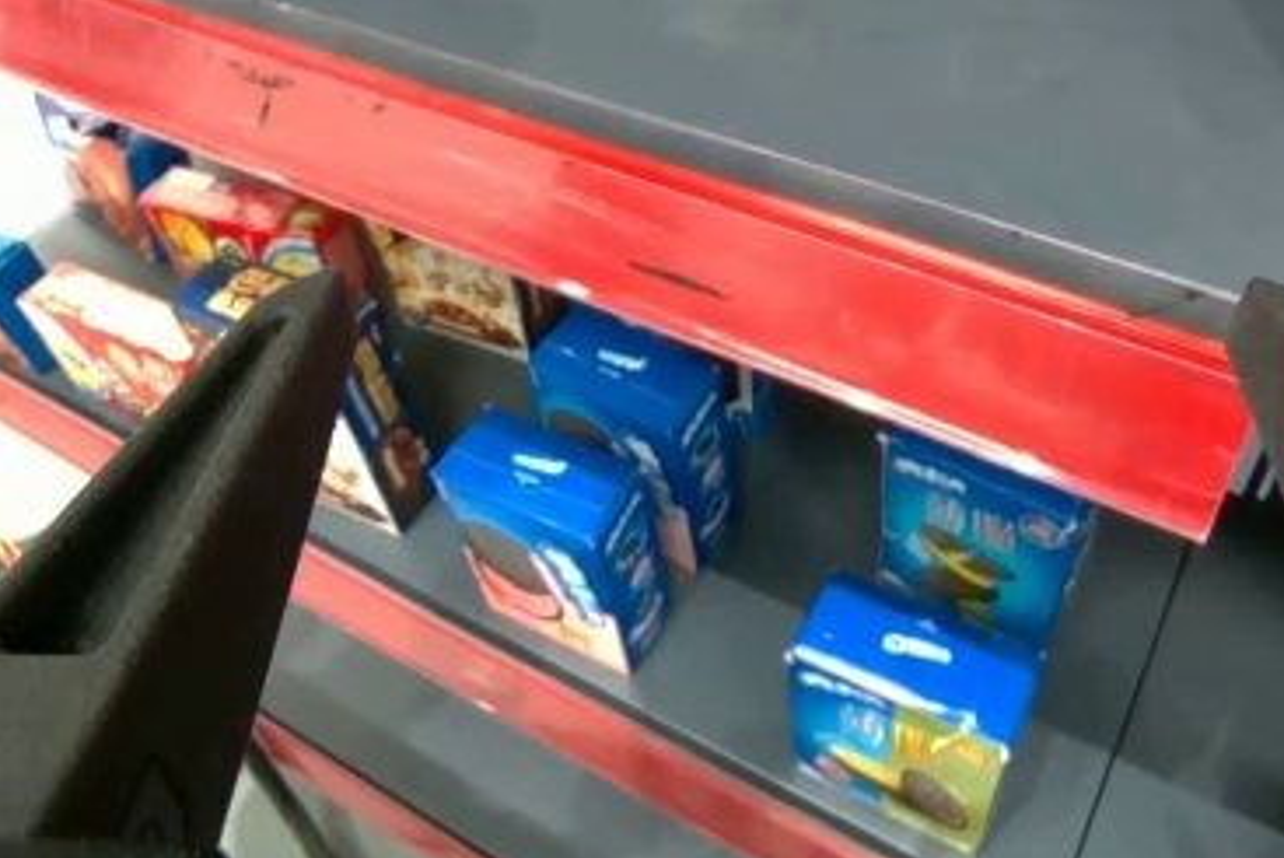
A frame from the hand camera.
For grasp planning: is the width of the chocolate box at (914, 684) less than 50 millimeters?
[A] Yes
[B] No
[B]
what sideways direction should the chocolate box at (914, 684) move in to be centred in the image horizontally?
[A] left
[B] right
[A]
